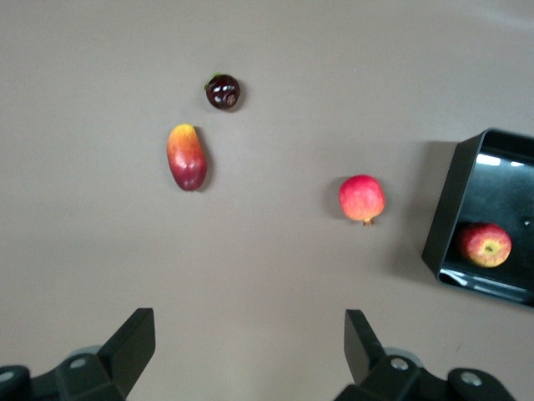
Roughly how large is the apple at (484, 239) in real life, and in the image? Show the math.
Actual size ≈ 7.1 cm
Edge pixels: (484, 222), (484, 266)
Size in pixels = 266 - 222 = 44 px
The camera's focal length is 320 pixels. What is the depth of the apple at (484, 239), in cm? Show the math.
Distance from the camera = focal length × actual size / size in pixels = 320 × 7.1 / 44 = 51.6 cm
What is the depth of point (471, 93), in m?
0.547
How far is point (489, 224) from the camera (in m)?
0.515
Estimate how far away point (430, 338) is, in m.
0.599
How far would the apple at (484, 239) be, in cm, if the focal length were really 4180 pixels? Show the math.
Distance from the camera = focal length × actual size / size in pixels = 4180 × 7.1 / 44 = 674.5 cm
